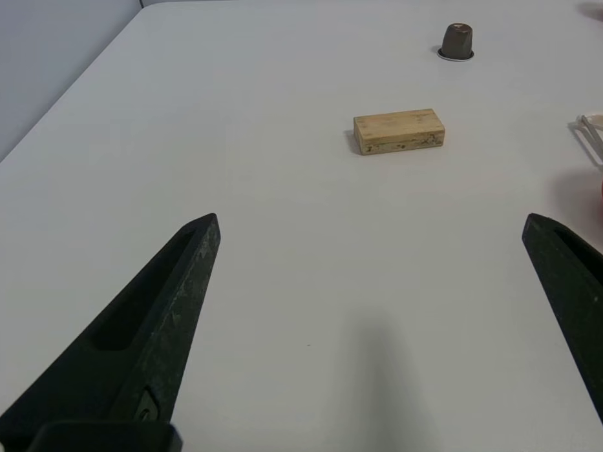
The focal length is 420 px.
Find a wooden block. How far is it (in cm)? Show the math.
Location: (399, 131)
Endpoints: (355, 136), (443, 126)
Size in pixels = sqrt((443 - 355)^2 + (136 - 126)^2) = 89 px
Actual size ≈ 6.2 cm
Depth = focal length * actual size / size in pixels = 420 * 6.2 / 89 = 29.3 cm
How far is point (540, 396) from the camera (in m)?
0.17
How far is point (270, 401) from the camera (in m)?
0.17
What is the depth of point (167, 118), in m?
0.34
